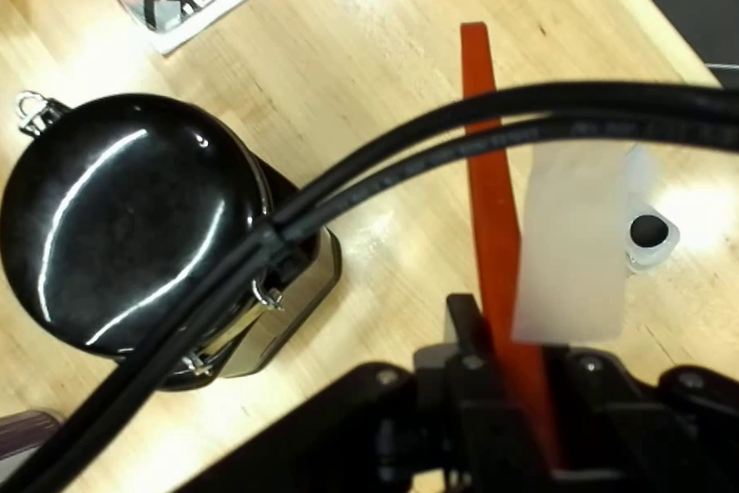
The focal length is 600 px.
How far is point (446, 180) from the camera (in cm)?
42.3
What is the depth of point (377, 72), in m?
0.43
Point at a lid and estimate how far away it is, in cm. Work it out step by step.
Pixel: (137, 196)
Edge pixels: (17, 297), (203, 111)
Apparent size = sqrt((203 - 17)^2 + (297 - 111)^2) = 263 px
Real size: about 9.7 cm
Depth = focal length * real size / apparent size = 600 * 9.7 / 263 = 22.1 cm
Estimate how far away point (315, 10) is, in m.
0.44
